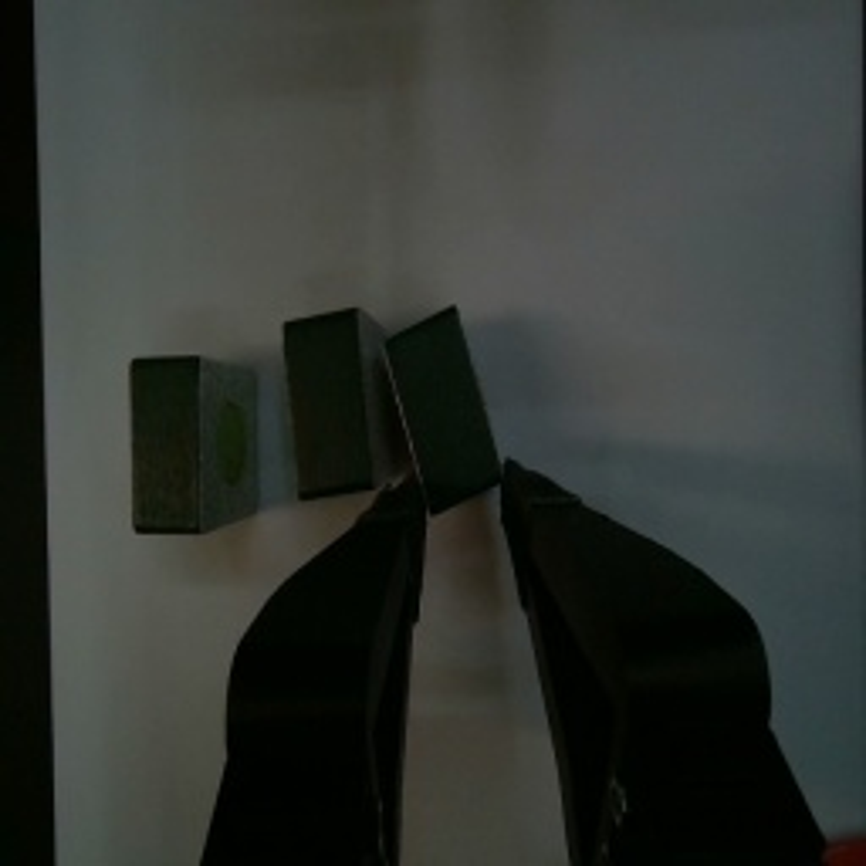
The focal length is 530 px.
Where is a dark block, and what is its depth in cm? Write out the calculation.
Position in the image: (441, 400)
Endpoints: (403, 422), (481, 400)
Span in the image = sqrt((481 - 403)^2 + (422 - 400)^2) = 81 px
True span ≈ 2.0 cm
Distance from the camera = focal length * true span / span in the image = 530 * 2.0 / 81 = 13.1 cm
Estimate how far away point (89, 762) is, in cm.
18.0
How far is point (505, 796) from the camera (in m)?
0.166
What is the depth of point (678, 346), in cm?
15.9
